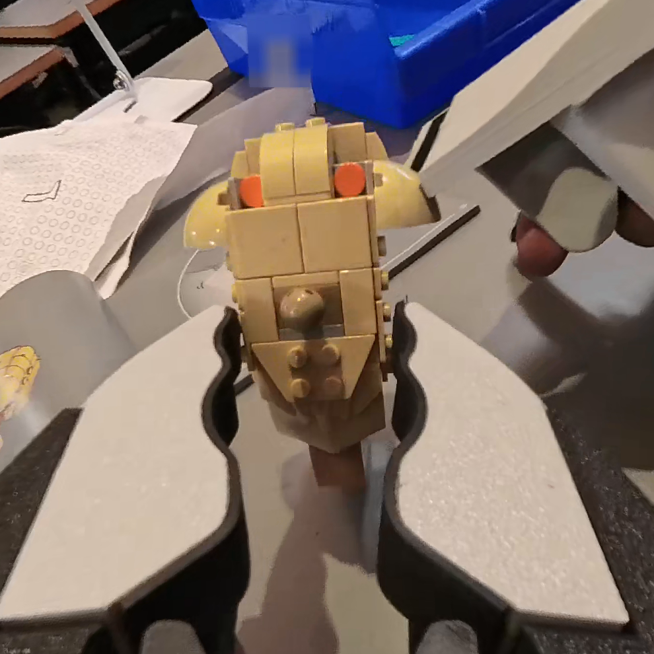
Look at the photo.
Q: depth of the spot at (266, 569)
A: 17.9 cm
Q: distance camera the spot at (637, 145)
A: 11.7 cm
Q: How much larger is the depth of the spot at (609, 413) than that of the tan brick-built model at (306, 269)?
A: 5.8 cm
